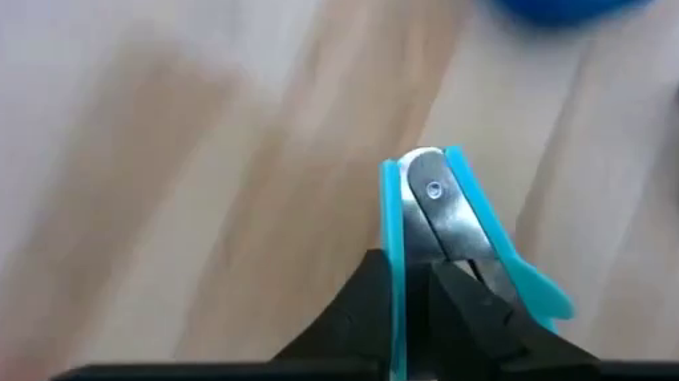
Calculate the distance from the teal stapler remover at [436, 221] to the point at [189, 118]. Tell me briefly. About 8.8 cm, straight-line.
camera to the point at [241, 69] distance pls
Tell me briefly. About 14.5 cm.
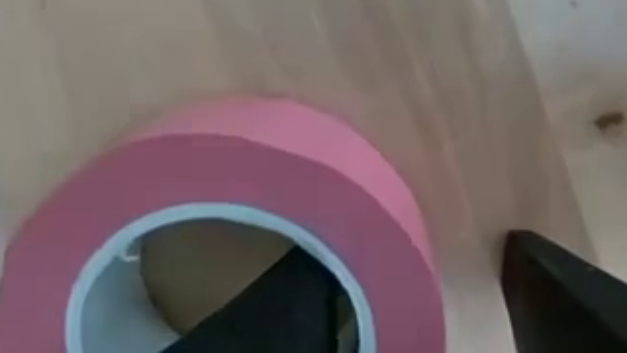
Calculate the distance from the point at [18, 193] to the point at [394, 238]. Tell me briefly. About 6.4 cm, straight-line.
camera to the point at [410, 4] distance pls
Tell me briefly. About 9.4 cm.
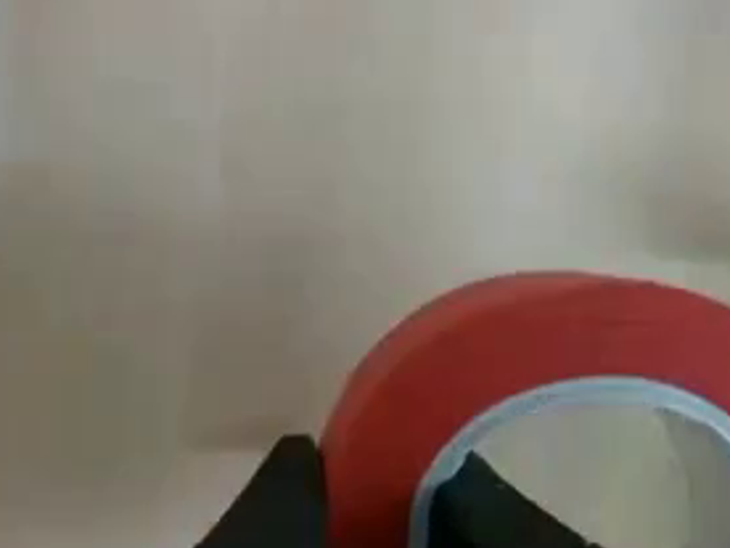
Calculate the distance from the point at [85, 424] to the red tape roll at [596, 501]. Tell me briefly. About 8.8 cm, straight-line.
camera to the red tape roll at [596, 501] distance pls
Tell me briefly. About 15.2 cm.
